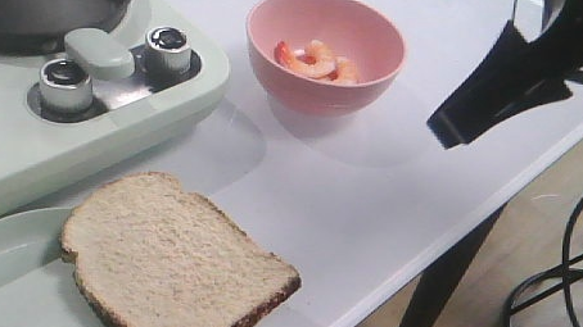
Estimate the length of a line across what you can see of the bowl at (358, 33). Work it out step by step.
True size ≈ 13.2 cm
Edge pixels: (249, 53), (405, 53)
Apparent size = 405 − 249 = 156 px
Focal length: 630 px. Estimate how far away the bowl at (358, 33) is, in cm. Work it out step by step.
Depth = focal length × true size / apparent size = 630 × 13.2 / 156 = 53.3 cm
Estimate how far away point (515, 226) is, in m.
1.621
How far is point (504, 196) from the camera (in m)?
0.513
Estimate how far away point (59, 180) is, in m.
0.415
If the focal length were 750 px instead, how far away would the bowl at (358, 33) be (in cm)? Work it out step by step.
Depth = focal length × true size / apparent size = 750 × 13.2 / 156 = 63.5 cm
